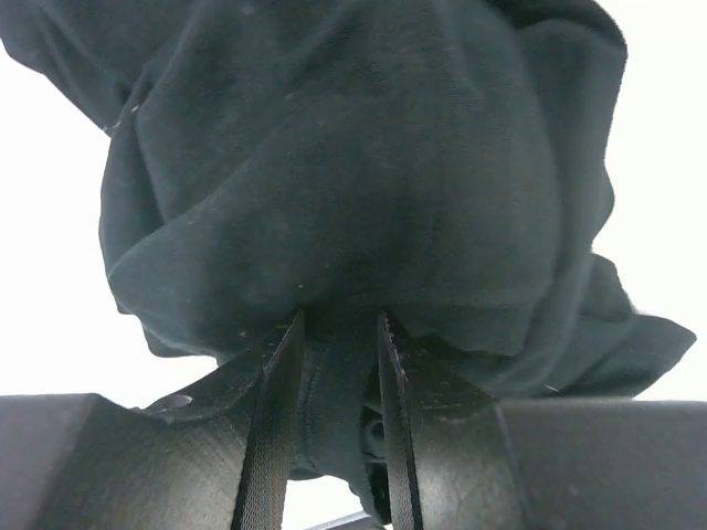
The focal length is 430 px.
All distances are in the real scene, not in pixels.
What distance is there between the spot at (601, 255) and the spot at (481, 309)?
The distance is about 9.3 centimeters.
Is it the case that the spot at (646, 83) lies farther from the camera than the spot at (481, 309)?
Yep.
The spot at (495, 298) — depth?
I'd say 14.0 centimeters.
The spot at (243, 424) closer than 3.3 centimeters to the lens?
Nope.
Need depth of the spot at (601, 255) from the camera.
19.8 centimeters from the camera.
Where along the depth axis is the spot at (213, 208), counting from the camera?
Approximately 13.0 centimeters.
